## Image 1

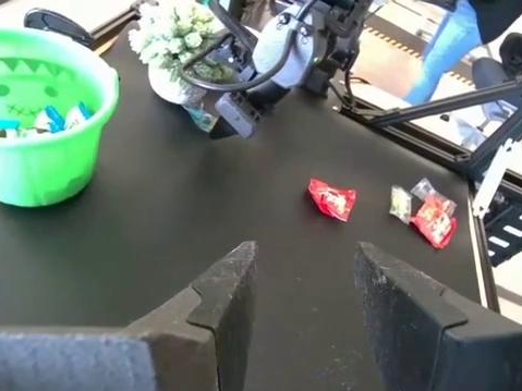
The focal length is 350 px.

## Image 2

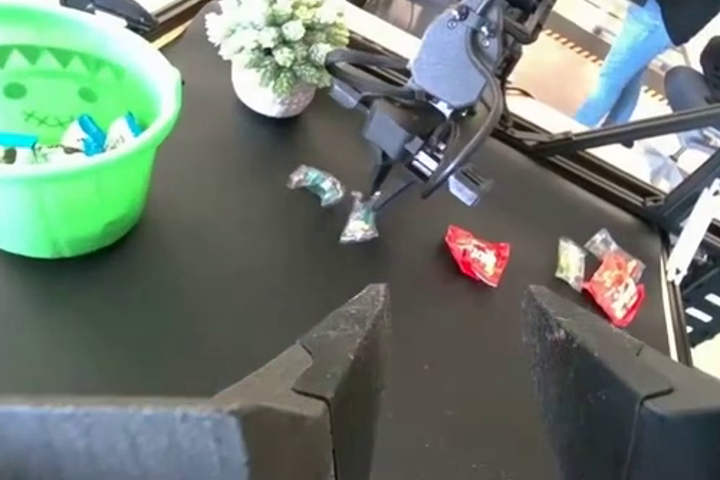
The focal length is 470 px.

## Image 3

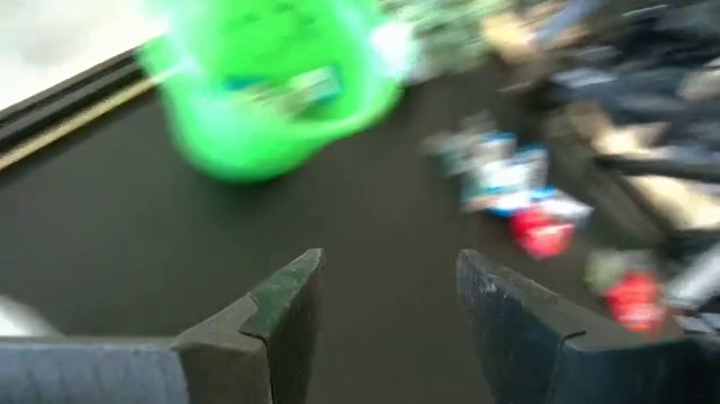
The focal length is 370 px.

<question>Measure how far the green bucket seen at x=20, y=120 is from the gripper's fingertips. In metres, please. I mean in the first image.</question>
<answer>Approximately 0.440 metres.</answer>
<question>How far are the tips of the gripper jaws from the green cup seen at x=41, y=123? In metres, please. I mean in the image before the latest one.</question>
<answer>Around 0.425 metres to the green cup seen at x=41, y=123.</answer>
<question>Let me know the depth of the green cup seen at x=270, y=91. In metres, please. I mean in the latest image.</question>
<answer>It's roughly 0.353 metres from the lens.</answer>
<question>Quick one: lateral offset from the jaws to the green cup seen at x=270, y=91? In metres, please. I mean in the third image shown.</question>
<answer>Roughly 0.100 metres to the left for the green cup seen at x=270, y=91.</answer>
